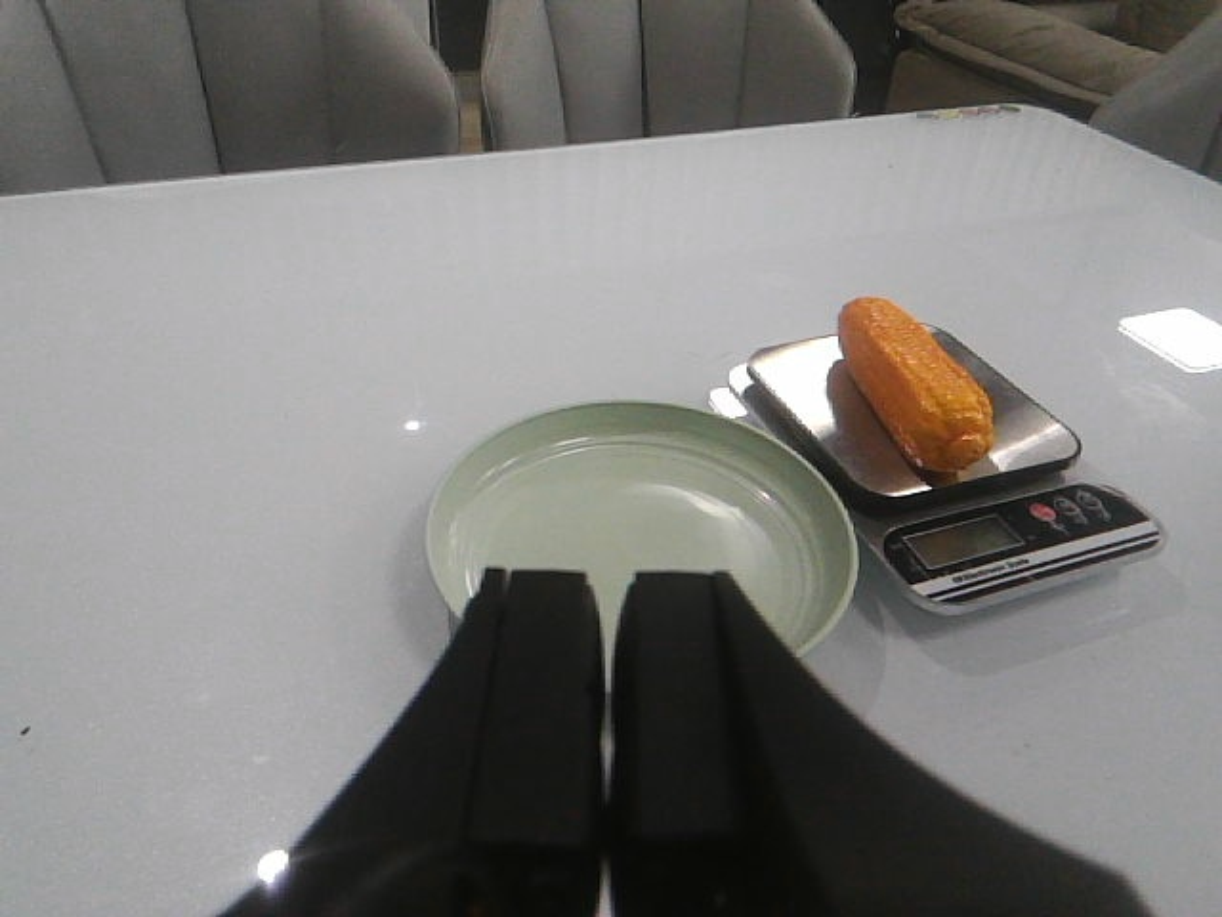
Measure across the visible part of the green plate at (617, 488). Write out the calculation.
Actual size: about 19.5 cm
Edges: (431, 516), (852, 533)
Size in pixels = sqrt((852 - 431)^2 + (533 - 516)^2) = 421 px
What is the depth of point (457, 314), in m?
0.65
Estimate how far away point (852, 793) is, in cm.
7.3
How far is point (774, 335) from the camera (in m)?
0.64
